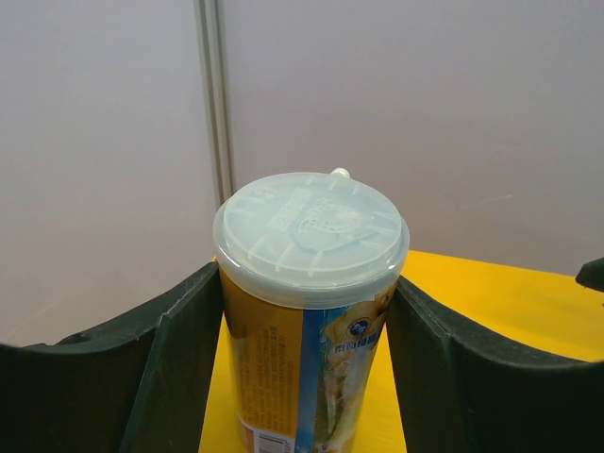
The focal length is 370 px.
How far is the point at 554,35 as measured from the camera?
1.373 ft

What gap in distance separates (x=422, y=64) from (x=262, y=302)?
1.562 ft

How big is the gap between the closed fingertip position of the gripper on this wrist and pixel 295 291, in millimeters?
49

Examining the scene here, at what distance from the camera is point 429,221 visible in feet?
1.92

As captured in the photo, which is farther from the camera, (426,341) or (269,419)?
(269,419)

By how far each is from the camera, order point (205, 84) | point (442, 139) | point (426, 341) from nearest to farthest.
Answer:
point (426, 341)
point (442, 139)
point (205, 84)

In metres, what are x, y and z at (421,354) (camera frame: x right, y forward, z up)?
(0.031, 0.099, -0.034)

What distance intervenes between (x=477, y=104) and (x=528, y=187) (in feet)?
0.45

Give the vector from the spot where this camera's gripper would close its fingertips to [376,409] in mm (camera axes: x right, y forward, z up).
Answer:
(42, 71, -89)

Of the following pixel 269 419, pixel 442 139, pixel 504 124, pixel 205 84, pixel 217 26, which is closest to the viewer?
pixel 269 419

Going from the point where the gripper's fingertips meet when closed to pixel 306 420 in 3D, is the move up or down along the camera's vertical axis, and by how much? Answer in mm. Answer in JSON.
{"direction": "down", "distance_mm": 54}

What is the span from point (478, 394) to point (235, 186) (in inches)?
26.25

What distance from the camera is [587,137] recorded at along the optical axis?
1.476ft

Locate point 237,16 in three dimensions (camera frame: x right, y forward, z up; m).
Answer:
(-0.105, 0.543, 0.317)

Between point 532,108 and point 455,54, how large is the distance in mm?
118

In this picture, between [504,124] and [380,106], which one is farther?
[380,106]

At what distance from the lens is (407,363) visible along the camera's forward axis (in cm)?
11.3

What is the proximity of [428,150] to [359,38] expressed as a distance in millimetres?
183

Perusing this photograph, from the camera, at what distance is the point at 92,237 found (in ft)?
1.53

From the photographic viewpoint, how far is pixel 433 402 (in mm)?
89

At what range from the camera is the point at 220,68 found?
581mm

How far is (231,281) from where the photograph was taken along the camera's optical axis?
110 mm

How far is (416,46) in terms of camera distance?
0.48m

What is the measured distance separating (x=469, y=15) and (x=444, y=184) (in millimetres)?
219

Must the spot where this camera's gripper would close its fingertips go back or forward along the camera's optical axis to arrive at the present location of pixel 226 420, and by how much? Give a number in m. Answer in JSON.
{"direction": "forward", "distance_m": 0.061}

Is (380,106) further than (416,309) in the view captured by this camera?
Yes

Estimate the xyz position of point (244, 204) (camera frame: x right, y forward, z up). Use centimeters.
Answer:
(-2.1, 12.5, 0.9)
